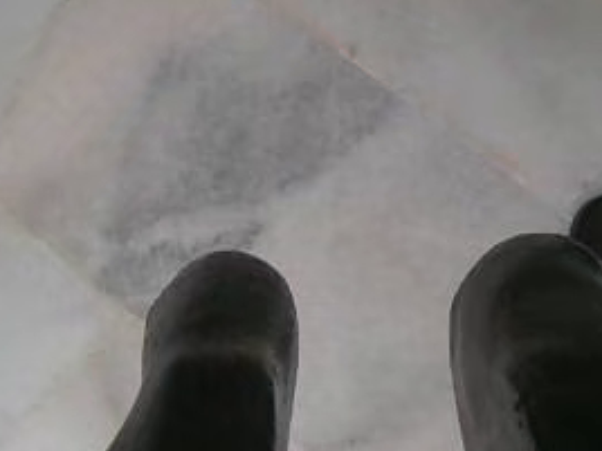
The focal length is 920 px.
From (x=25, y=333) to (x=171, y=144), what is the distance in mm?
173

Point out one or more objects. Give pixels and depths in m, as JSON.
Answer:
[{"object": "floor", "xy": [34, 61], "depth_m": 0.643}]

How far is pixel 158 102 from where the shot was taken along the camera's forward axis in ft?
2.059

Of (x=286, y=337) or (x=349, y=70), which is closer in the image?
(x=286, y=337)

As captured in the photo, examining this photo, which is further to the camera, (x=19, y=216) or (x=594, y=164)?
(x=19, y=216)

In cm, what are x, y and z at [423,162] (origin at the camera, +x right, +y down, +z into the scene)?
(7.9, -4.0, 59.5)

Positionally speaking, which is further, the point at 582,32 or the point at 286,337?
the point at 582,32

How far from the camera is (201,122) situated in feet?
2.042

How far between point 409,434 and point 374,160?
0.183 meters

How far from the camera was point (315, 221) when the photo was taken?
61.0 centimetres

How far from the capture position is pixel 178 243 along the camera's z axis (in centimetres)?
62.9

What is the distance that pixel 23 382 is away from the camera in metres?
0.656

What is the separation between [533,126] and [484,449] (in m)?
0.523

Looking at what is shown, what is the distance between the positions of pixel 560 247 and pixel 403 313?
0.511m

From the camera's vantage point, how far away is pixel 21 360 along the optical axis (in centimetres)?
65.5

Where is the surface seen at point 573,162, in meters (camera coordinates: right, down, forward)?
(0.172, -0.039, 0.578)

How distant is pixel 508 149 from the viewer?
585mm

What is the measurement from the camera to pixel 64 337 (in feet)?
2.127
